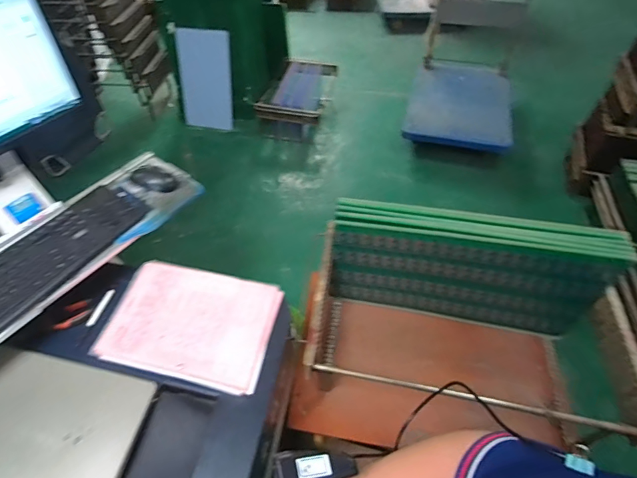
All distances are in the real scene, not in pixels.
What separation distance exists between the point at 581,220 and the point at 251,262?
64.30 inches

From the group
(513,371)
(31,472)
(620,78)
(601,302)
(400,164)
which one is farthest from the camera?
(400,164)

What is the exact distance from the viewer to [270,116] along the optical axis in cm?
252.3

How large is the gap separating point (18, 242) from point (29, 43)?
36.9 cm

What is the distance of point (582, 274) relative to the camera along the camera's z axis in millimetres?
953

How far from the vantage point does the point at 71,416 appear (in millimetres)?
624

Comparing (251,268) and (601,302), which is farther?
(251,268)

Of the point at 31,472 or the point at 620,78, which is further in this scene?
the point at 620,78

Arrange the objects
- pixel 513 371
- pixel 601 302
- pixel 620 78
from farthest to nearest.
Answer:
pixel 620 78 → pixel 513 371 → pixel 601 302

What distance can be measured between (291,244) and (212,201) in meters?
0.532

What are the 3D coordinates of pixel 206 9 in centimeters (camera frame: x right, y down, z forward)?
(-67.3, -136.5, 228.7)

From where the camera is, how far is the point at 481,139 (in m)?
2.482

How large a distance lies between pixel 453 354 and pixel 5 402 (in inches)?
41.17

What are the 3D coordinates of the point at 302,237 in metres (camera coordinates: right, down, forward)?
(-0.090, -0.006, 2.034)

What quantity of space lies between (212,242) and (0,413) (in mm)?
1463

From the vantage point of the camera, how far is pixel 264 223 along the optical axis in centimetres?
213.0

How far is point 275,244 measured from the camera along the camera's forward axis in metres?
2.044

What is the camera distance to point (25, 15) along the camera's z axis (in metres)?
0.628

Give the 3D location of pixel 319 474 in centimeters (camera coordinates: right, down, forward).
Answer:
(0.0, 20.1, 33.9)

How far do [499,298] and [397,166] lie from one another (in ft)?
5.112

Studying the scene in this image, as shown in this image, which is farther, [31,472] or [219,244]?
[219,244]

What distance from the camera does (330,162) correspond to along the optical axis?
249.4 cm

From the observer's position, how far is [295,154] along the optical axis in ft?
8.438
